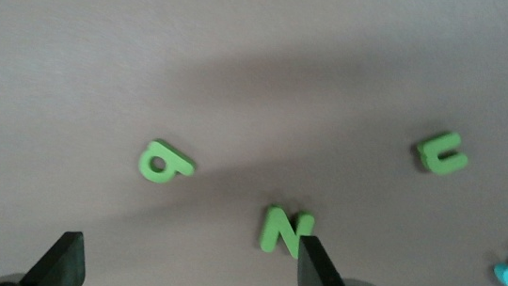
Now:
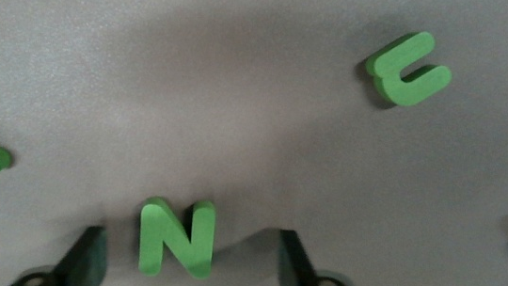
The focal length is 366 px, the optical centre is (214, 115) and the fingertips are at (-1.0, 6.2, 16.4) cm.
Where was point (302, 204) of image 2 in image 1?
[365, 223]
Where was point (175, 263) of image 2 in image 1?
[283, 246]
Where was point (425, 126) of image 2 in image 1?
[447, 188]
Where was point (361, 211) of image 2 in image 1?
[400, 233]
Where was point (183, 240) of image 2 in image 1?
[291, 233]
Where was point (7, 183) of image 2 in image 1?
[195, 181]
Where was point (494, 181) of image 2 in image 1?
[484, 228]
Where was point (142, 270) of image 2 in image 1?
[262, 247]
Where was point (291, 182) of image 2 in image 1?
[361, 209]
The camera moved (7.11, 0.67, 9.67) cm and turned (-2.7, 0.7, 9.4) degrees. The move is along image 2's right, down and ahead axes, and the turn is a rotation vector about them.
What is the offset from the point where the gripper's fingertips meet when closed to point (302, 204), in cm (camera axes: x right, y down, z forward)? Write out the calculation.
Match in image 1: (365, 223)
Lens distortion: small
With the camera's turn undone = (365, 223) rotated by (2.7, -0.7, -9.4) degrees = (372, 179)
Parallax in x = 372 - 302 = 70 px
Pixels from centre = 372 - 214 = 158 px
Depth = (focal length * move right - pixels from centre * move ahead) / parallax = (366 * 7.11 - 158 * 9.67) / 70 = (2602.26 - 1527.86) / 70 = 1074.4 / 70 = 15.3 cm
Right of the camera = (x - centre x) * depth / focal length = (302 - 214) * 15.3 / 366 = 3.7 cm
Down from the camera = (y - centre y) * depth / focal length = (204 - 115) * 15.3 / 366 = 3.7 cm
From the fingertips = (right, down, depth) - fingertips = (3.7, 3.7, 15.3) - (-1.0, 6.2, 16.4) = (4.7, -2.5, -1.1) cm
Between the fingers? no
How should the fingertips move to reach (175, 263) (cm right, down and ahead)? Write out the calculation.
Match in image 1: (283, 246)
Lens distortion: small
With the camera's turn undone = (283, 246) rotated by (2.7, -0.7, -9.4) degrees = (296, 214)
Parallax in x = 296 - 175 = 121 px
Pixels from centre = 296 - 214 = 82 px
Depth = (focal length * move right - pixels from centre * move ahead) / parallax = (366 * 7.11 - 82 * 9.67) / 121 = (2602.26 - 792.94) / 121 = 1809.32 / 121 = 15.0 cm
Right of the camera = (x - centre x) * depth / focal length = (175 - 214) * 15.0 / 366 = -1.6 cm
Down from the camera = (y - centre y) * depth / focal length = (263 - 115) * 15.0 / 366 = 6.1 cm
From the fingertips = (right, down, depth) - fingertips = (-1.6, 6.1, 15.0) - (-1.0, 6.2, 16.4) = (-0.6, -0.1, -1.4) cm
Between the fingers? yes
